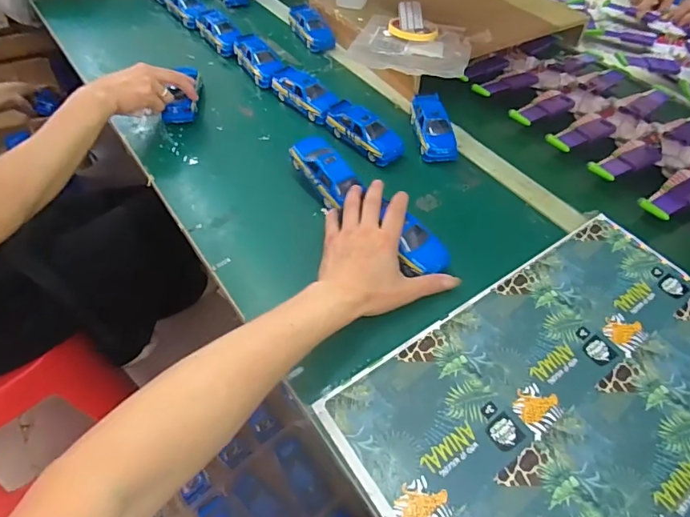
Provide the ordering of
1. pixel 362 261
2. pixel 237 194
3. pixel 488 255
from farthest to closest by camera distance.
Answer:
1. pixel 237 194
2. pixel 488 255
3. pixel 362 261

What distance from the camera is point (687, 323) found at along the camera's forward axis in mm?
498

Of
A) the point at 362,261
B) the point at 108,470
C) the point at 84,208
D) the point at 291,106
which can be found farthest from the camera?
the point at 84,208

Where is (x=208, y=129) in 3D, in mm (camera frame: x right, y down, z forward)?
(-206, -199, 714)

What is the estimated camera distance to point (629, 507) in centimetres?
38.8

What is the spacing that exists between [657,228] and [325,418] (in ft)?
1.746

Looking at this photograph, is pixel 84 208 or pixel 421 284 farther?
pixel 84 208

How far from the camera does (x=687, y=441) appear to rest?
16.48 inches

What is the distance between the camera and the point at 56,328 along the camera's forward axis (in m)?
0.757

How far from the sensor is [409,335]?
0.492 meters

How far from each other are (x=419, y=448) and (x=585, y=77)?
73.3cm

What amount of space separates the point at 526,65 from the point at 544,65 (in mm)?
31

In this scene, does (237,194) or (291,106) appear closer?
(237,194)

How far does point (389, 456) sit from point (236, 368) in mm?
162

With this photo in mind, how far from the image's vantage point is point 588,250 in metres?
0.566

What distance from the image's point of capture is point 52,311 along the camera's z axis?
2.404 feet

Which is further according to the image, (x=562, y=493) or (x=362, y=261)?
(x=362, y=261)

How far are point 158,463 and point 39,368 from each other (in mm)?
594

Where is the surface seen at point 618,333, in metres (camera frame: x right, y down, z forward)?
(0.299, 0.081, 0.491)

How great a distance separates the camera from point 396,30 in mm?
788

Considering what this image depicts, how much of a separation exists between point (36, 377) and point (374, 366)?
0.607 meters

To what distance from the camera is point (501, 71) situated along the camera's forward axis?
0.803 metres

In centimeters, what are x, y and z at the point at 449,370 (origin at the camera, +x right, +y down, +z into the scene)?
(10.7, 11.2, 46.6)
